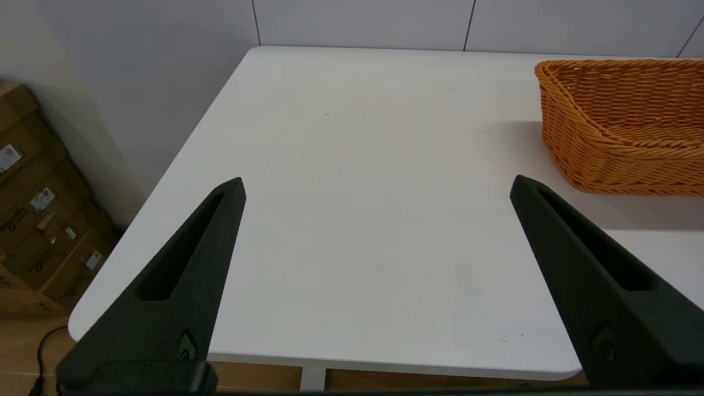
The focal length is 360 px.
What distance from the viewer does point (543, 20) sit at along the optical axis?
646mm

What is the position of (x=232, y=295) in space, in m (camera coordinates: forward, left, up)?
(0.305, 0.107, -0.080)

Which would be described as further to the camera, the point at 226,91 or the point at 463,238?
the point at 226,91

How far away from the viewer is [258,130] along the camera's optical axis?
482 millimetres

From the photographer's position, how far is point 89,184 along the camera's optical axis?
101.6 cm

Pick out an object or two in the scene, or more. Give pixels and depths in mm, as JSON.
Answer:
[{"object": "orange basket", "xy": [622, 126], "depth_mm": 498}]

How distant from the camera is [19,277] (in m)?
0.840

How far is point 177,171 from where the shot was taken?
1.372 ft

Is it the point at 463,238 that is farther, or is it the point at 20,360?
the point at 20,360

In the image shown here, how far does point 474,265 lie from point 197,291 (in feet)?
0.963

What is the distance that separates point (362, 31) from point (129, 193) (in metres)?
0.820

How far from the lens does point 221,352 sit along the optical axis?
27.0 cm

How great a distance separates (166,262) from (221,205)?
2.3 cm

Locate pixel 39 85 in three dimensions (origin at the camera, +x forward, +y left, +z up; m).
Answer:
(0.794, 0.717, 0.265)

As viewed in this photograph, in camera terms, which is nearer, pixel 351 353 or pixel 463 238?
pixel 351 353

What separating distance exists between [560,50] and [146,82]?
2.813ft

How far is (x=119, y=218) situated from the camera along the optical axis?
1.124m

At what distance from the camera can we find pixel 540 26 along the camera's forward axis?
0.654 metres
